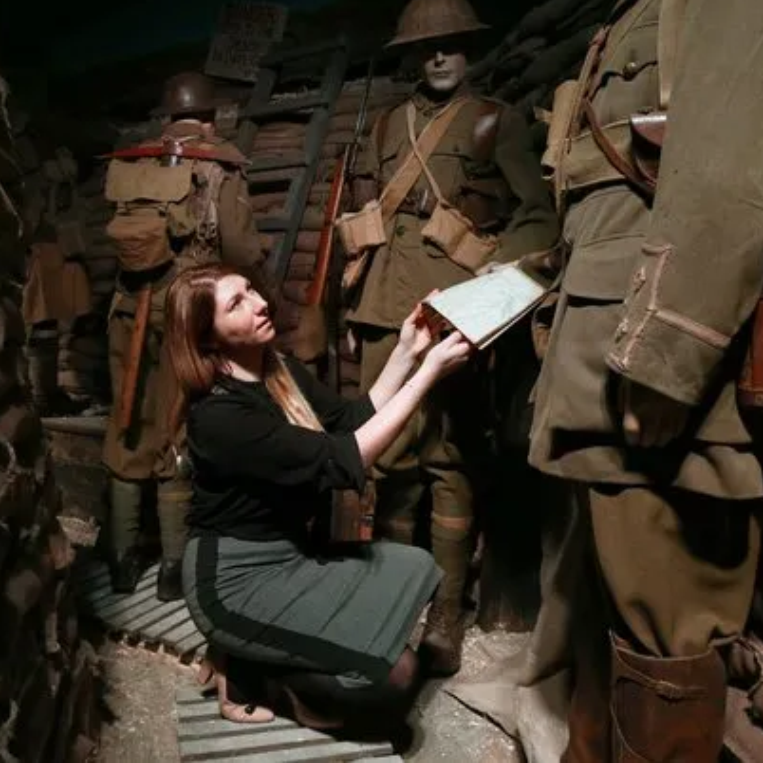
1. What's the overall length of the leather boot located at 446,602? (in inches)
14.4
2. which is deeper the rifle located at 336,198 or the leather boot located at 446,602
rifle
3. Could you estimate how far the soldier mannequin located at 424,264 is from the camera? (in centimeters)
215.7
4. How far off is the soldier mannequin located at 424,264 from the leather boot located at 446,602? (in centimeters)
83.8
